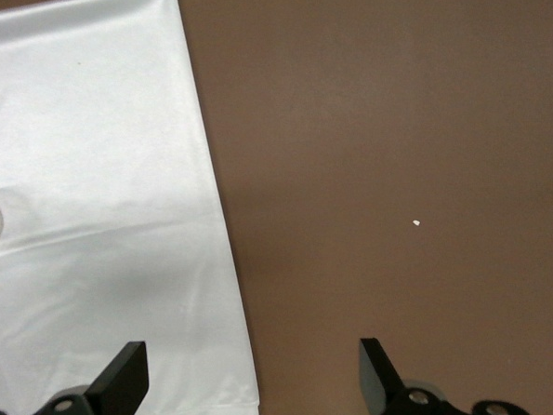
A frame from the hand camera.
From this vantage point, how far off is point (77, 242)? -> 56.3 centimetres
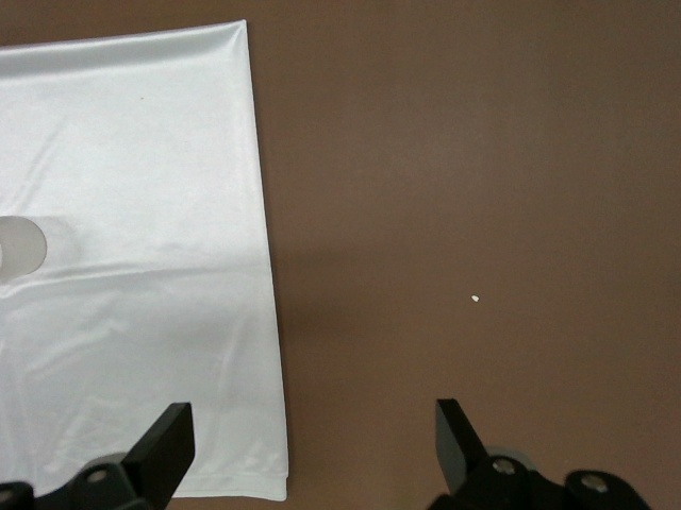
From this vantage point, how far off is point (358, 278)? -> 59.9 centimetres
